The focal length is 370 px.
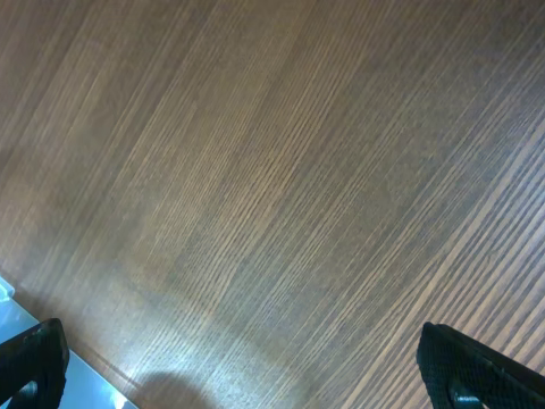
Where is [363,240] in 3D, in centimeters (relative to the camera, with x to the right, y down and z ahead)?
(6.5, 2.6, 26.8)

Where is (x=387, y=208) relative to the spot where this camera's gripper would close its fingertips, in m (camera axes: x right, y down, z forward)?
(0.086, -0.032, 0.169)

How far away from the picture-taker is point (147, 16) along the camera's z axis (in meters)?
0.316

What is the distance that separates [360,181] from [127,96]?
0.704 feet

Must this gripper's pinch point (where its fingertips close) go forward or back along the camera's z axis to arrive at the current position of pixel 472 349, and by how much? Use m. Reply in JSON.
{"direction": "back", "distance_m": 0.017}

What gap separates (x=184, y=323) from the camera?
30.5cm

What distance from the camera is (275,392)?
0.284 metres

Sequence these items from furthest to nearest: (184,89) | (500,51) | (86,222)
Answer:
1. (86,222)
2. (184,89)
3. (500,51)

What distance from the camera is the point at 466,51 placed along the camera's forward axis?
252mm

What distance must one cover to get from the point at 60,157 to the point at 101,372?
20.4 cm

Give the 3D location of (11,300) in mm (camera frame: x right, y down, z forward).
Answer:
(-261, 96, 352)

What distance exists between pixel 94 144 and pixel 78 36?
105mm

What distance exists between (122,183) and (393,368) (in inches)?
10.37

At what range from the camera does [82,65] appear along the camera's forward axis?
0.334m

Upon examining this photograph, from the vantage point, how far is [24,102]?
13.89 inches

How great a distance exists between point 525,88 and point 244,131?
191 millimetres

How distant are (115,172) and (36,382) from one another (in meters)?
0.270

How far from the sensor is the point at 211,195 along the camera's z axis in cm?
29.9

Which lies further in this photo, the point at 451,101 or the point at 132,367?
the point at 132,367

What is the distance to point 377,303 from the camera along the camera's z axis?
265 millimetres

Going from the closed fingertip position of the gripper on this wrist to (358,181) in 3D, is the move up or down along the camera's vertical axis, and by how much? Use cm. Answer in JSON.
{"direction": "up", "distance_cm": 5.1}

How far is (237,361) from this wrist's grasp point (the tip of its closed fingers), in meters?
0.218

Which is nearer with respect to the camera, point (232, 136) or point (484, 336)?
point (484, 336)

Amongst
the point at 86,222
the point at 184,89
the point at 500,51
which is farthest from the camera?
the point at 86,222

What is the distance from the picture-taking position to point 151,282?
31.3 cm

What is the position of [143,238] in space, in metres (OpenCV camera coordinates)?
(-0.113, 0.029, 0.316)
